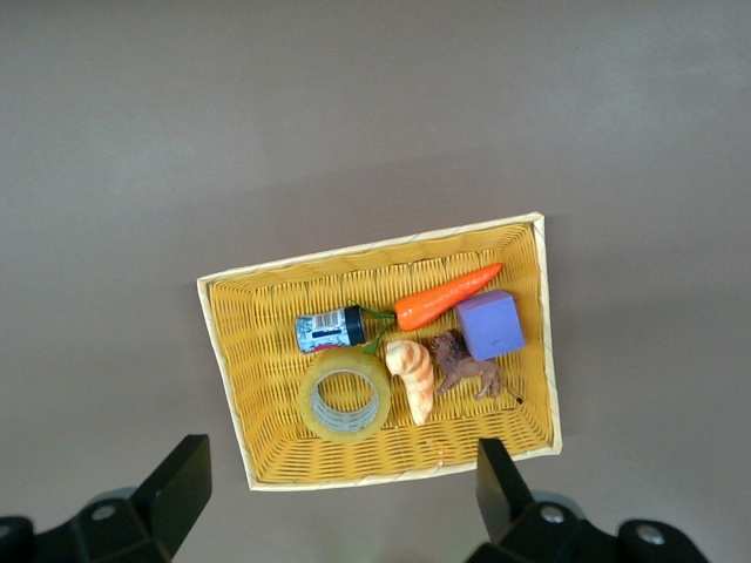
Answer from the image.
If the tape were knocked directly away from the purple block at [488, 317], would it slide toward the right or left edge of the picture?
left
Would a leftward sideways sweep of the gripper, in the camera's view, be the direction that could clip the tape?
yes
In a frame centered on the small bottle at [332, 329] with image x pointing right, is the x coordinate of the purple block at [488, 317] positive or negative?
positive
